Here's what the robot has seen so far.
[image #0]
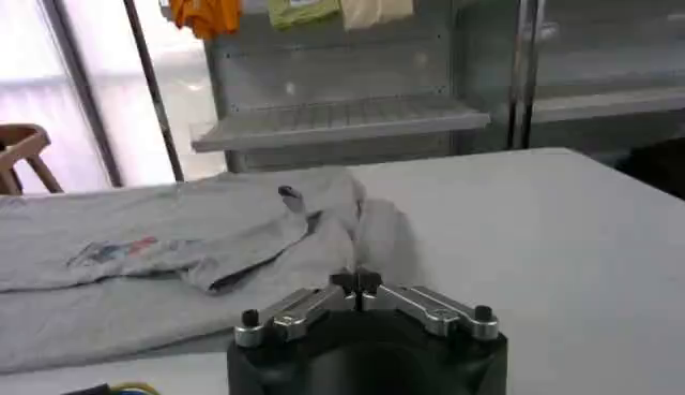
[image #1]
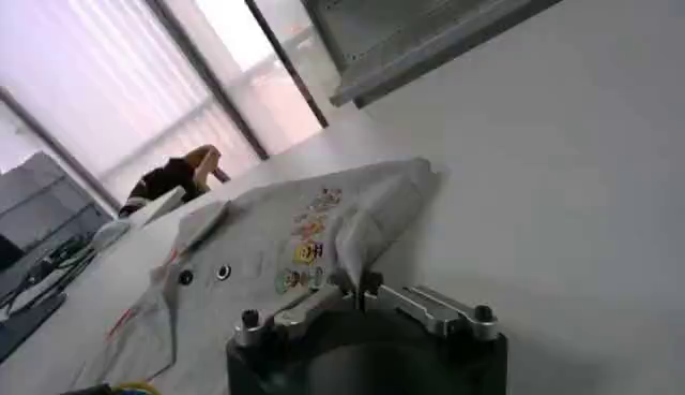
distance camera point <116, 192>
2.40 metres
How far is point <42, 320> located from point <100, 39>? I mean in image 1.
1.76 metres
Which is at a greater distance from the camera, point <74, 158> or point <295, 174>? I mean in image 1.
Point <74, 158>
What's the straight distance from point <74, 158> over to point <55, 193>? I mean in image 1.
0.31 metres
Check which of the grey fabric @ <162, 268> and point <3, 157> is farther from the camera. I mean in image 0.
Point <3, 157>
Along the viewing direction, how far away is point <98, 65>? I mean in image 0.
1.56 metres
